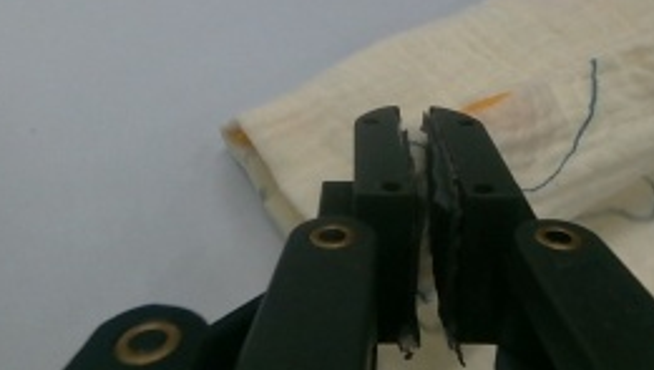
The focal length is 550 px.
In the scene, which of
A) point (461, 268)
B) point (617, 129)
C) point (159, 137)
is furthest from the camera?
point (159, 137)

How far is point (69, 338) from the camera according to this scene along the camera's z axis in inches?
5.59

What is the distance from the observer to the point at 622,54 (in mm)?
160

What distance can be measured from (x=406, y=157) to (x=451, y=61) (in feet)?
0.372

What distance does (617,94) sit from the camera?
0.150m

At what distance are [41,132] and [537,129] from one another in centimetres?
15.5

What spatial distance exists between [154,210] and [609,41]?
0.559 feet

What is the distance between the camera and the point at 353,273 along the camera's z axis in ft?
0.229

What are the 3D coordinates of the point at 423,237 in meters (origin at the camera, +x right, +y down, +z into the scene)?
(0.017, 0.009, 0.096)

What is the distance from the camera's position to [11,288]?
15.1cm

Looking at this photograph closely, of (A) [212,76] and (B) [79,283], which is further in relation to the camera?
(A) [212,76]

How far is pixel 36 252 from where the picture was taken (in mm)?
157

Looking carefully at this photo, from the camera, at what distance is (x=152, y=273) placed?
5.98 inches

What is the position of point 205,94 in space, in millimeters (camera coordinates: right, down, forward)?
(-42, -32, 194)

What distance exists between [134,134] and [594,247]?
5.95 inches

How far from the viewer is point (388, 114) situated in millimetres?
113

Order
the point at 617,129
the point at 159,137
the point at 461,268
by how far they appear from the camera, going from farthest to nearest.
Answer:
the point at 159,137, the point at 617,129, the point at 461,268

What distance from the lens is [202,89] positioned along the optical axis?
0.195 metres

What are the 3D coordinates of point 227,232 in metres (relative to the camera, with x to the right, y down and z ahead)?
(-0.028, 0.013, 0.159)

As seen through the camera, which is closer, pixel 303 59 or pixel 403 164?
pixel 403 164

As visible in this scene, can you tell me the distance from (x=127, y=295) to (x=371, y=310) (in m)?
0.102

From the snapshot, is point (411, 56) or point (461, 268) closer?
point (461, 268)

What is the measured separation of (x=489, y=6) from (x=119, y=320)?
0.196 metres
